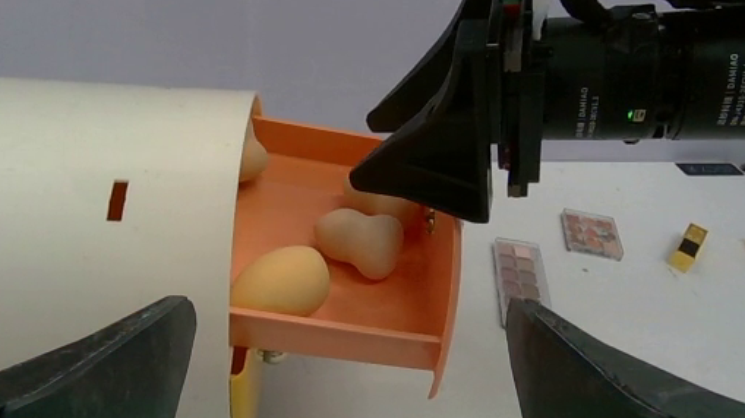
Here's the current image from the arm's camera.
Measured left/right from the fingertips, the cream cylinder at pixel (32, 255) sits 150 millimeters left.
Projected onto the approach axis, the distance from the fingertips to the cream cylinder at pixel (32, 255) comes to 81 millimeters.
